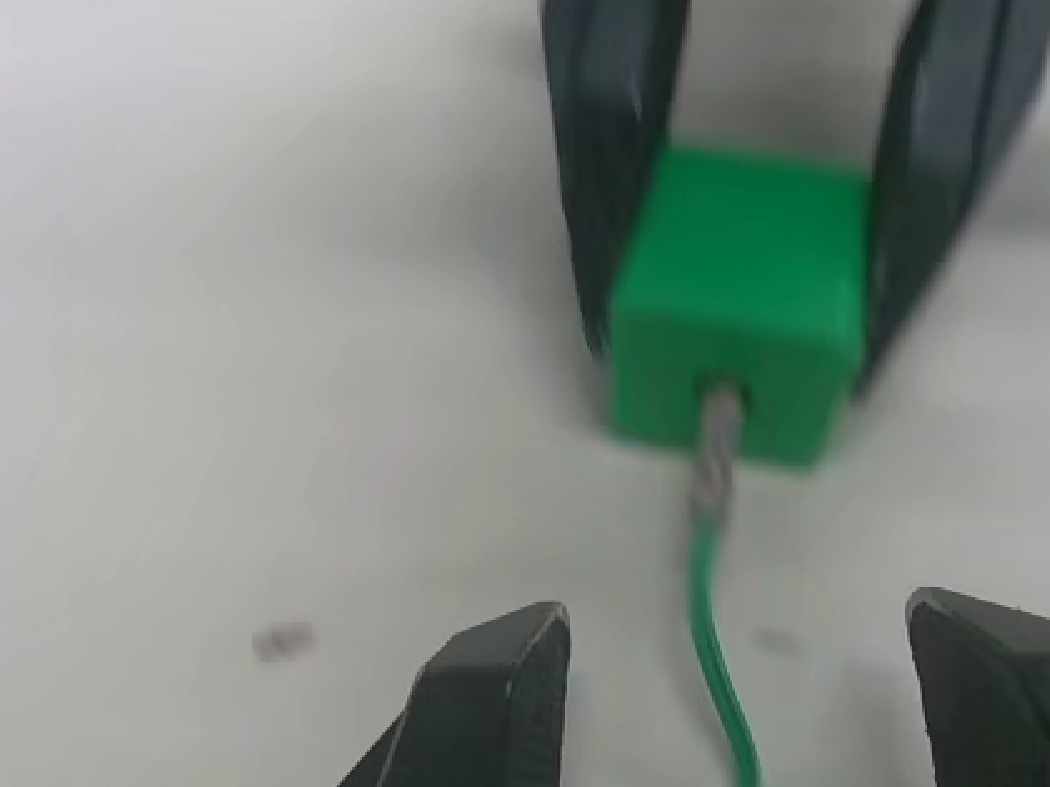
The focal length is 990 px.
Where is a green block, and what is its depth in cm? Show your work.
Position in the image: (738, 291)
Edge pixels: (616, 286), (863, 324)
Span in pixels = √((863 − 616)² + (324 − 286)²) = 250 px
Real span ≈ 2.8 cm
Depth = focal length × real span ÷ span in pixels = 990 × 2.8 ÷ 250 = 11.1 cm
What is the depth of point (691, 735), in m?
0.102
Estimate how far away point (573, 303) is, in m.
0.136
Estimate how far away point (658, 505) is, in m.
0.121
